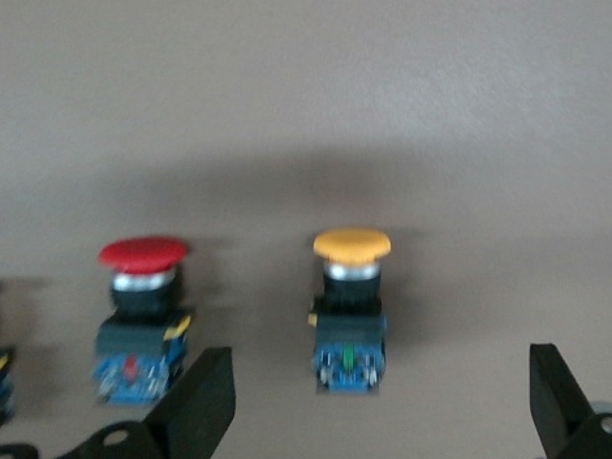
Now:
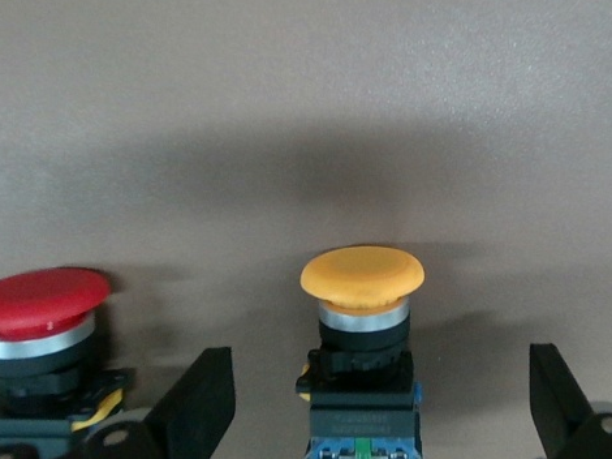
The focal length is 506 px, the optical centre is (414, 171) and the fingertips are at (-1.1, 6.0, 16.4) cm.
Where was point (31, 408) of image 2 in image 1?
[139, 321]
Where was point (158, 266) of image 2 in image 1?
[215, 239]
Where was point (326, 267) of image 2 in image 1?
[329, 240]
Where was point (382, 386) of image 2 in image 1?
[361, 312]
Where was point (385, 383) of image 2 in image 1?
[363, 310]
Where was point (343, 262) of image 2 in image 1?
[340, 236]
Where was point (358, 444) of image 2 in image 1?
[346, 348]
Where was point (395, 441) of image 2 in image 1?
[368, 347]
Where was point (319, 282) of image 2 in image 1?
[325, 248]
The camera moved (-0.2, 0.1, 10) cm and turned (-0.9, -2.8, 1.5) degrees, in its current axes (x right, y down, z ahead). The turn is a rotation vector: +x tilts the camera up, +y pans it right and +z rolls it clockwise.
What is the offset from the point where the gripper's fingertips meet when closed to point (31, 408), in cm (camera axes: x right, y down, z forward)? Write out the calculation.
Match in image 1: (139, 321)
Lens distortion: small
Corrected for the turn = (139, 321) rotated by (0.9, 2.8, -1.5) degrees = (175, 315)
Shift in x = 175 - 31 = 144 px
Pixels from centre = 175 - 414 = -239 px
Depth = (focal length * move right - pixels from centre * move ahead) / shift = (506 * (-0.2) - (-239) * 10) / 144 = (-101.2 - (-2390)) / 144 = 2288.8 / 144 = 15.9 cm
Right of the camera ~ -12.2 cm
Down from the camera ~ 7.5 cm
From the fingertips = (right, down, depth) - fingertips = (-12.2, 7.5, 15.9) - (-1.1, 6.0, 16.4) = (-11.1, 1.5, -0.5) cm
Between the fingers? no
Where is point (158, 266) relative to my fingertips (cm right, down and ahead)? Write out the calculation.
Match in image 1: (215, 239)
Lens distortion: small
Corrected for the turn = (215, 239) rotated by (0.9, 2.8, -1.5) degrees = (245, 235)
Shift in x = 245 - 158 = 87 px
Pixels from centre = 245 - 414 = -169 px
Depth = (focal length * move right - pixels from centre * move ahead) / shift = (506 * (-0.2) - (-169) * 10) / 87 = (-101.2 - (-1690)) / 87 = 1588.8 / 87 = 18.3 cm
Right of the camera ~ -9.4 cm
Down from the camera ~ 3.5 cm
From the fingertips = (right, down, depth) - fingertips = (-9.4, 3.5, 18.3) - (-1.1, 6.0, 16.4) = (-8.3, -2.5, 1.9) cm
Between the fingers? no
